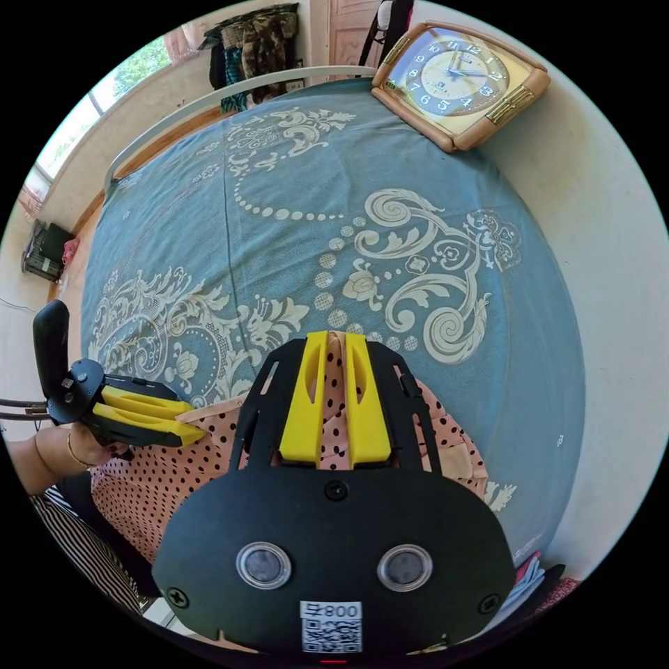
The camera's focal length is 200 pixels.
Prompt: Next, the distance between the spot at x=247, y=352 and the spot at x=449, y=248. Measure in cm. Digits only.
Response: 22.7

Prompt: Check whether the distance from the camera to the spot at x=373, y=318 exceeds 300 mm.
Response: no

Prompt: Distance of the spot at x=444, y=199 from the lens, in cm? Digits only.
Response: 18.2

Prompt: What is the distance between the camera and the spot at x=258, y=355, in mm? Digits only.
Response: 162

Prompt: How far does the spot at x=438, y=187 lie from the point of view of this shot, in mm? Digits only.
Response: 185

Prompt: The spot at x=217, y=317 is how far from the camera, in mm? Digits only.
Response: 165

